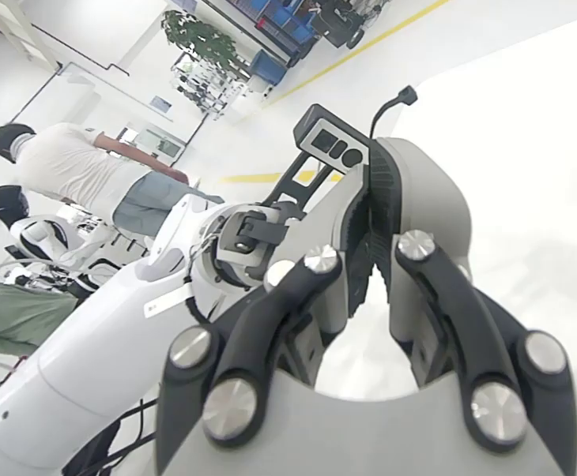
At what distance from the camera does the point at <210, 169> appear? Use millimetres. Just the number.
5407
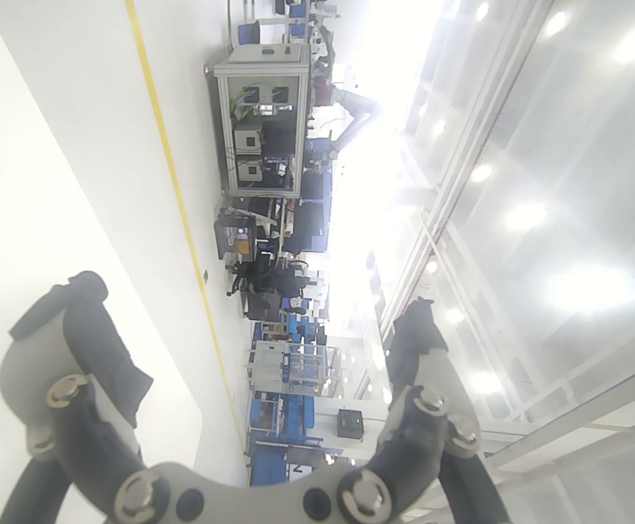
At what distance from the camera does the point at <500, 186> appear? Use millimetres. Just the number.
5254
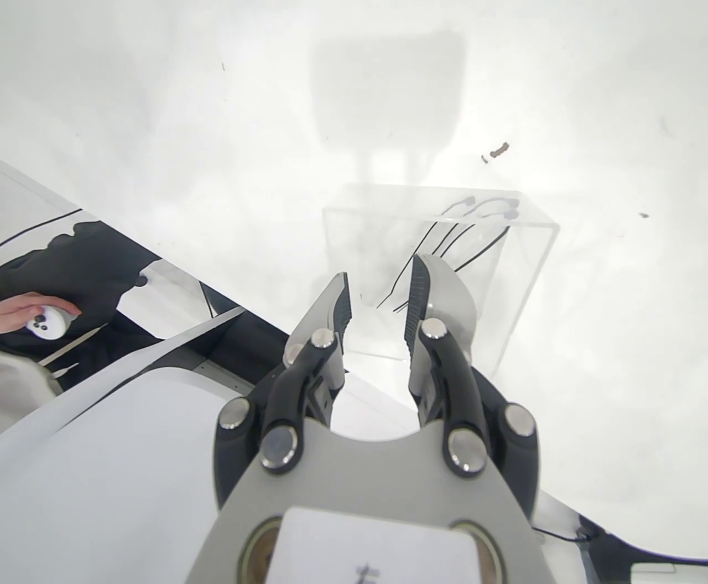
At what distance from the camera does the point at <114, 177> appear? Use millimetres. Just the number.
171
